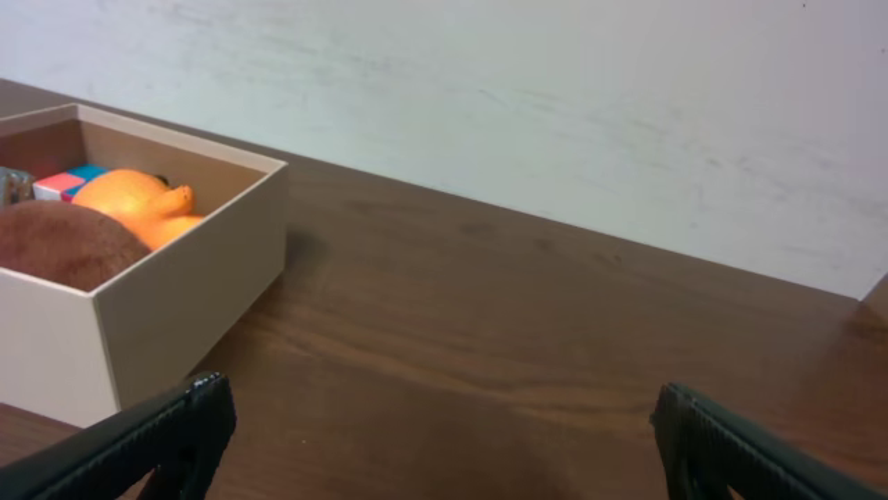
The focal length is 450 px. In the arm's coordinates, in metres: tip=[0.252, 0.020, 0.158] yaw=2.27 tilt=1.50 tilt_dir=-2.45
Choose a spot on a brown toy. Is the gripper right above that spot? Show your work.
Brown toy: at (65, 245)
Where the gripper would land: below the image
Gap right in the image ≈ -0.185 m
Gap up in the image ≈ 0.134 m
Image right, in the arm's axes = (cos(yaw), sin(yaw)) = (cos(2.27), sin(2.27)) = (-0.644, 0.765)
Image up, in the arm's axes = (-sin(yaw), cos(yaw)) = (-0.765, -0.644)
Move = gap right × image right + gap up × image up = -0.185 × (-0.644, 0.765) + 0.134 × (-0.765, -0.644) = (0.017, -0.228) m
New position = tip + move = (0.252, 0.020) + (0.017, -0.228) = (0.269, -0.208) m
Length of the move = √(0.017² + (-0.228)²) = 0.229 m
Lined up (within 0.02 m)? 0.229 ≥ 0.02, so no
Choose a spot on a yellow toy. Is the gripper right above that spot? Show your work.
Yellow toy: at (128, 193)
Where the gripper would land: below the image
Gap right in the image ≈ -0.211 m
Gap up in the image ≈ 0.226 m
Image right, in the arm's axes = (cos(yaw), sin(yaw)) = (cos(2.27), sin(2.27)) = (-0.644, 0.765)
Image up, in the arm's axes = (-sin(yaw), cos(yaw)) = (-0.765, -0.644)
Move = gap right × image right + gap up × image up = -0.211 × (-0.644, 0.765) + 0.226 × (-0.765, -0.644) = (-0.037, -0.307) m
New position = tip + move = (0.252, 0.020) + (-0.037, -0.307) = (0.215, -0.287) m
Length of the move = √((-0.037)² + (-0.307)²) = 0.309 m
Lined up (within 0.02 m)? 0.309 ≥ 0.02, so no
